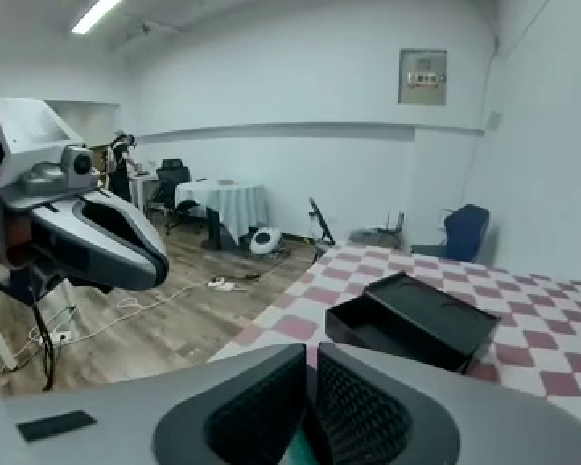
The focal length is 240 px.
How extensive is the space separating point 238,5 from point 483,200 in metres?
3.774

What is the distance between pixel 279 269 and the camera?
8.009ft

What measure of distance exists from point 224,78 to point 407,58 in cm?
235.7

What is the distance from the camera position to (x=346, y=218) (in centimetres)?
277.2

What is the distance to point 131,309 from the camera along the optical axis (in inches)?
66.56

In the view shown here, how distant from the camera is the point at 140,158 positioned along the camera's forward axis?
14.506 ft

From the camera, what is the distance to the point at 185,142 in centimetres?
370.2

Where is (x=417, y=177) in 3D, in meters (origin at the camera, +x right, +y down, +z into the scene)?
(1.282, -0.555, 2.228)

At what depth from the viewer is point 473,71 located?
1.654 metres

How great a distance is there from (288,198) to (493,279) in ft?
8.555

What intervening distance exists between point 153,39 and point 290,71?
2910 millimetres

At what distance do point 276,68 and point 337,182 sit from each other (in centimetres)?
159.4

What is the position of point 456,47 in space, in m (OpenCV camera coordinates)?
(1.552, -1.782, 1.661)

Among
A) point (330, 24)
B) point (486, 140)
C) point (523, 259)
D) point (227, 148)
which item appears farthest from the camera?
point (227, 148)

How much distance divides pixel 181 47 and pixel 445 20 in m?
3.693

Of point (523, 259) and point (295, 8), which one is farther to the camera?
point (295, 8)

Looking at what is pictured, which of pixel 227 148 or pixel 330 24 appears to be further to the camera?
pixel 227 148

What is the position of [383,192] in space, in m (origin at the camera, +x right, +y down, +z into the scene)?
(1.008, -0.437, 2.492)

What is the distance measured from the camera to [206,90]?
316.3 cm

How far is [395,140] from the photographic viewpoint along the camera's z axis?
90.32 inches

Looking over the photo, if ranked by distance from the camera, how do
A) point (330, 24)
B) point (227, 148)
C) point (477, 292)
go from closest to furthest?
point (477, 292) < point (330, 24) < point (227, 148)

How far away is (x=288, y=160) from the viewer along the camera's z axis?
115.70 inches

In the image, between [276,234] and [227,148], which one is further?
[227,148]
